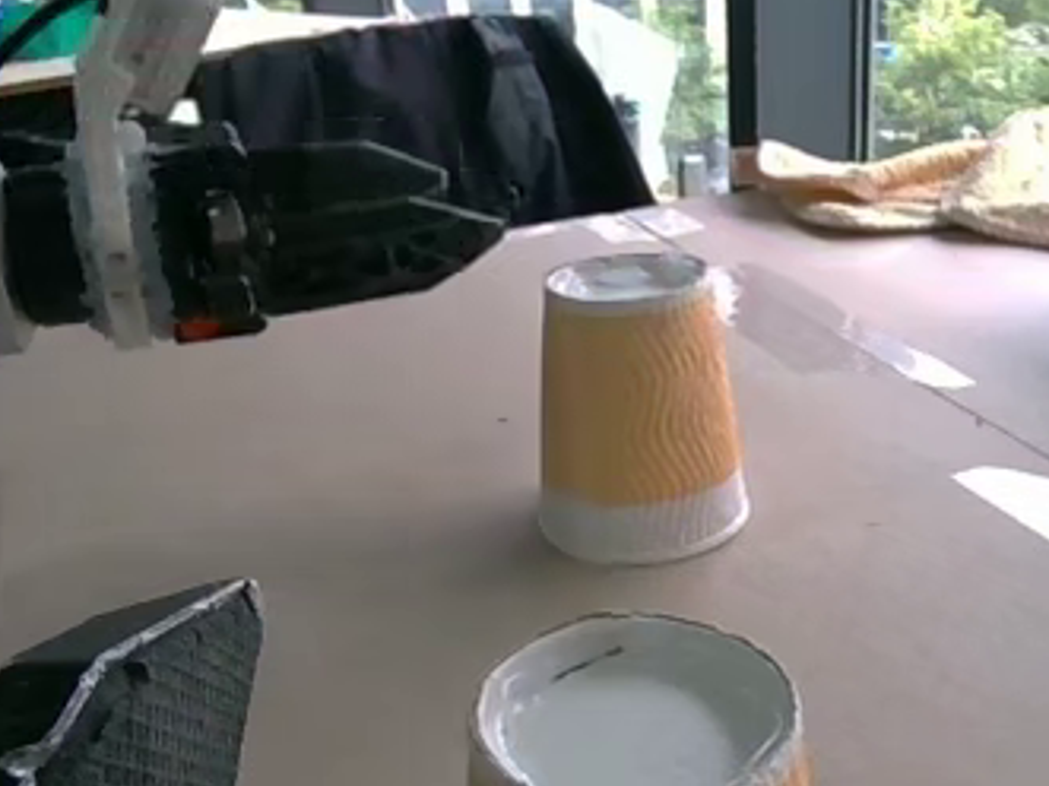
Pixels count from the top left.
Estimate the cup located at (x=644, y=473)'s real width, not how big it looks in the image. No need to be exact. 61 mm
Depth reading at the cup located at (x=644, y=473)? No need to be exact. 391 mm
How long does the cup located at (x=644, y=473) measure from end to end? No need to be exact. 98 mm
